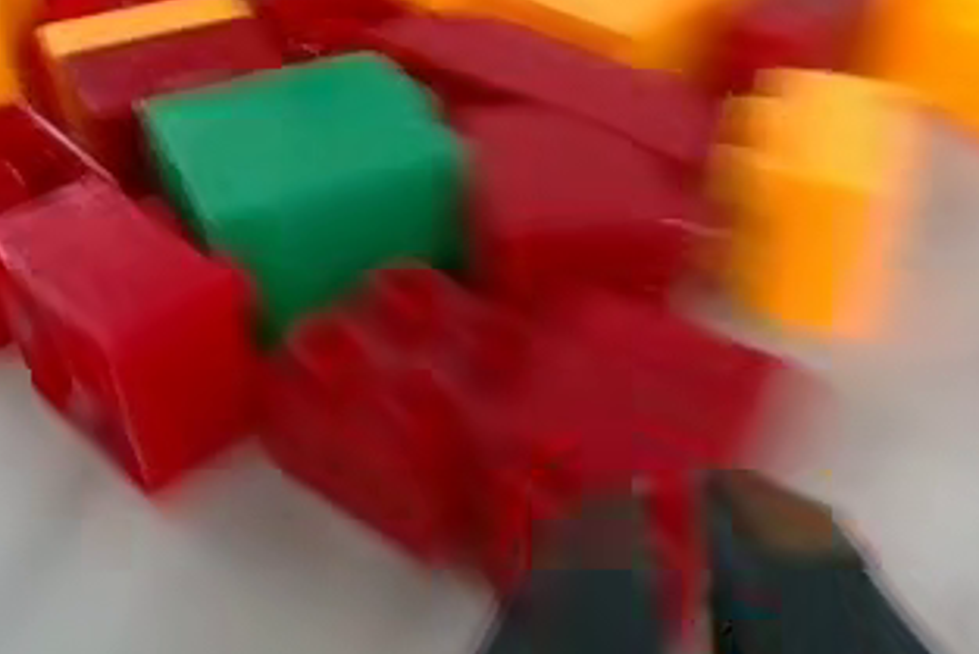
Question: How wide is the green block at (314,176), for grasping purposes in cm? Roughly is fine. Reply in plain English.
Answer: 4 cm wide.

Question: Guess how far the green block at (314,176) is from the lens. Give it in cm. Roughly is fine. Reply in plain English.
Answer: Somewhere near 17 cm.

